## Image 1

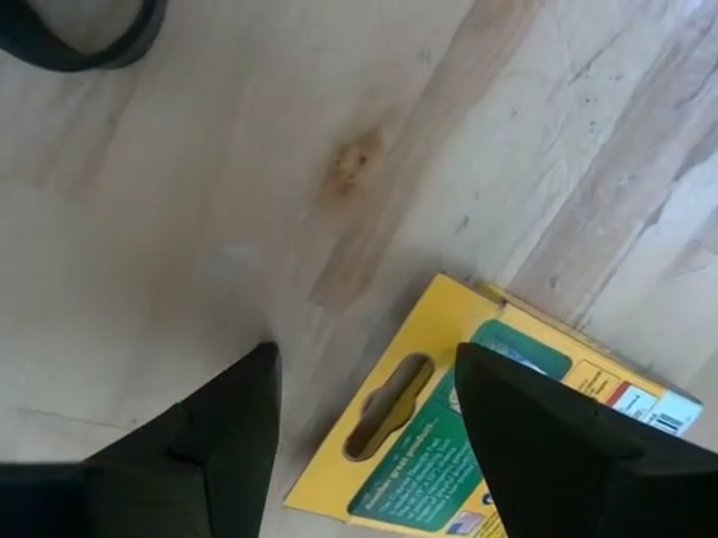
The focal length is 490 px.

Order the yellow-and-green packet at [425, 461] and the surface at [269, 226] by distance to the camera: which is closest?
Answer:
surface at [269, 226]
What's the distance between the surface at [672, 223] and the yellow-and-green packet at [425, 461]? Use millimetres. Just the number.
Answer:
86
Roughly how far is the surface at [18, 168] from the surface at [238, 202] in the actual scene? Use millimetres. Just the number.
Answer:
34
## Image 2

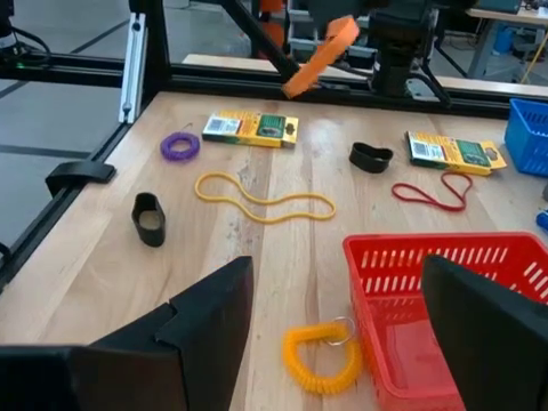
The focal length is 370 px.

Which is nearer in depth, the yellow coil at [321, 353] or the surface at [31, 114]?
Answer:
yellow coil at [321, 353]
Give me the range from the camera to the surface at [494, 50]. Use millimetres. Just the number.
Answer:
3433
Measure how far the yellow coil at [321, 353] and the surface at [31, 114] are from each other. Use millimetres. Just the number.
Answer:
2573
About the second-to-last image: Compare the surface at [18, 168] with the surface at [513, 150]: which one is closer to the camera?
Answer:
surface at [18, 168]
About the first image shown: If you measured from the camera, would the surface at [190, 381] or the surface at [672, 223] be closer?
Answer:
surface at [190, 381]
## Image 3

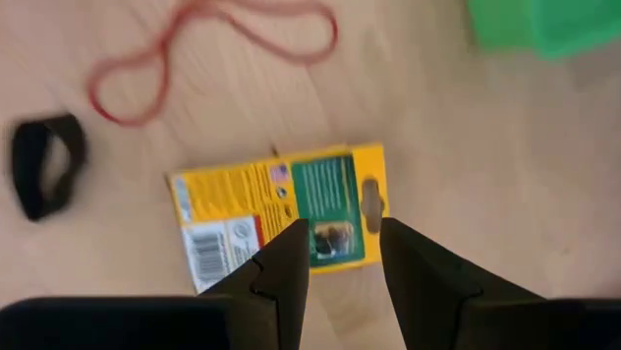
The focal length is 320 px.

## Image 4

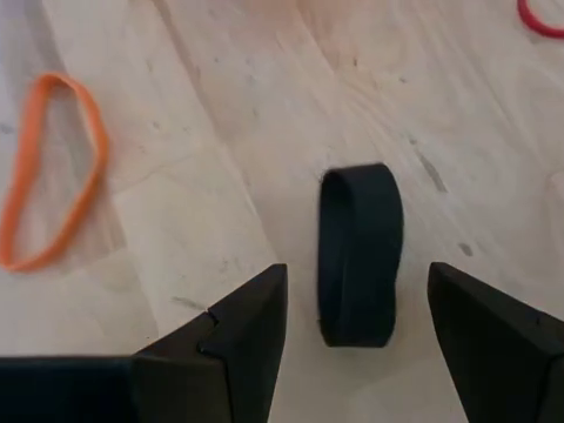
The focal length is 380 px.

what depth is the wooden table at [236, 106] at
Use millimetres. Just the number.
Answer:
145
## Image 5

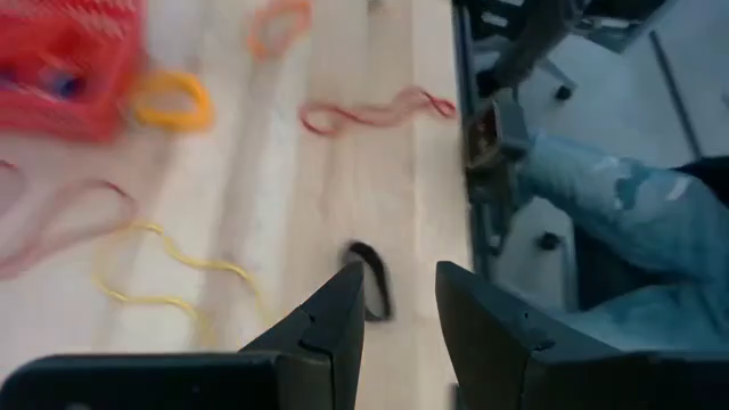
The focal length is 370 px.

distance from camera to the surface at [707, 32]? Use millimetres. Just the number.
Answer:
2195
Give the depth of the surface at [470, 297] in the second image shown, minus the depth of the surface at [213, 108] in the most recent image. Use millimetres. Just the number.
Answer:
-195
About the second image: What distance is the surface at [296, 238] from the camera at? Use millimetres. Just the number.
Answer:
340
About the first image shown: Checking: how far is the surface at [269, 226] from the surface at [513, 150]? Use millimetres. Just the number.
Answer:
52
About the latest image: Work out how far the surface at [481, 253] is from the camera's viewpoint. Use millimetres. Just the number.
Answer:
280
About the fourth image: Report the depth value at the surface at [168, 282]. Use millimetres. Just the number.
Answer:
135
